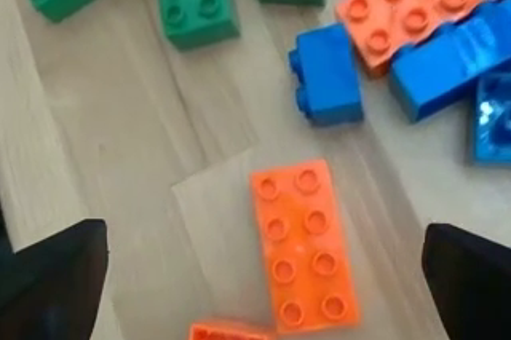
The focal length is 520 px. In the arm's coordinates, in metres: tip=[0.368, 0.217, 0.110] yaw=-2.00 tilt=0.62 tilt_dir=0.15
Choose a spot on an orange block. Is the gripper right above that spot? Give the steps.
Orange block: pixel (304, 243)
Spot straight below the gripper: (342, 234)
Error right in the image ≈ -0.014 m
Error up in the image ≈ -0.004 m
Image right, in the arm's axes = (cos(yaw), sin(yaw)) = (cos(-2.00), sin(-2.00)) = (-0.416, -0.909)
Image up, in the arm's axes = (-sin(yaw), cos(yaw)) = (0.909, -0.416)
Move = error right × image right + error up × image up = -0.014 × (-0.416, -0.909) + (-0.004) × (0.909, -0.416) = (0.002, 0.014) m
Goal = tip + move = (0.368, 0.217) + (0.002, 0.014) = (0.370, 0.231) m
Distance to move = √(0.002² + 0.014²) = 0.014 m
Lined up (within 0.02 m)? 0.014 < 0.02, so yes
